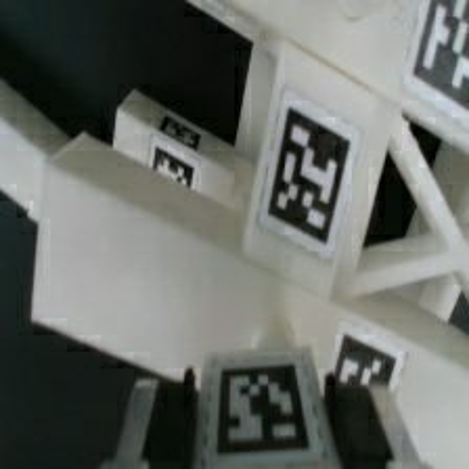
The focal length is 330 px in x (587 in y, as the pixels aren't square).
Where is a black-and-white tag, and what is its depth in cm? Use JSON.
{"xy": [313, 149], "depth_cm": 10.0}
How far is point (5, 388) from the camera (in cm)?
22.0
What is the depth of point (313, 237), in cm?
10.5
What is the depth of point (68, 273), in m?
0.101
